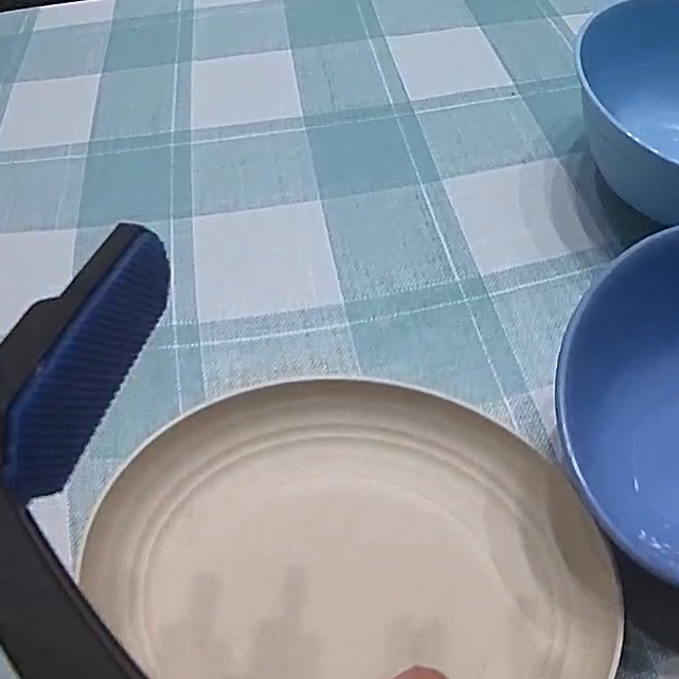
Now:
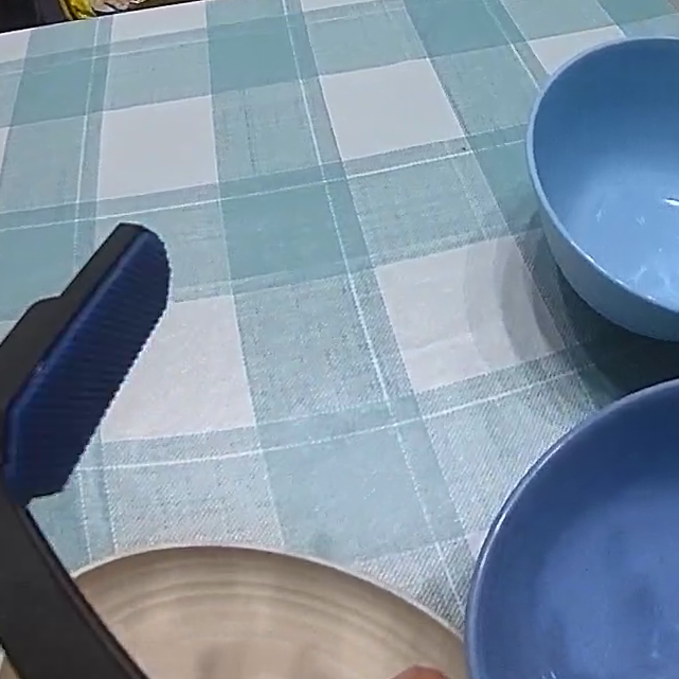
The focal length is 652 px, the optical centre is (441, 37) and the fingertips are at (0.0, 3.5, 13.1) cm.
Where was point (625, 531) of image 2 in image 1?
[671, 381]
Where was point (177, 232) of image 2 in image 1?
[265, 155]
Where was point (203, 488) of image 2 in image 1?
[294, 359]
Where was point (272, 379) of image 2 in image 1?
[357, 265]
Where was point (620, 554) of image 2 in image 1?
[672, 404]
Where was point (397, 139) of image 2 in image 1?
[456, 85]
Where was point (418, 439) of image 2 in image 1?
[486, 312]
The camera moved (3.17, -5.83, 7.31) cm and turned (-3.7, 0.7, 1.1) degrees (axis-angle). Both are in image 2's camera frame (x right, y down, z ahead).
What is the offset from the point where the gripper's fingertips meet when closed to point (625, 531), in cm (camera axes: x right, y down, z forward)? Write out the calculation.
Same point in image 1: (671, 381)
Lens distortion: too large to triangulate
Estimated depth ~ 20.0 cm
Right of the camera ~ 7.5 cm
Down from the camera ~ 20.0 cm
From the fingertips = (right, down, depth) - fingertips = (7.5, 20.0, 20.0) - (0.0, 3.5, 13.1) = (7.5, 16.5, 6.9) cm
Between the fingers? no
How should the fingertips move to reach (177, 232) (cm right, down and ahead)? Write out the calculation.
Same point in image 1: (265, 155)
Lens distortion: too large to triangulate
Estimated depth ~ 32.8 cm
Right of the camera ~ -14.6 cm
Down from the camera ~ 10.8 cm
From the fingertips = (right, down, depth) - fingertips = (-14.6, 10.8, 32.8) - (0.0, 3.5, 13.1) = (-14.6, 7.3, 19.7) cm
Between the fingers? no
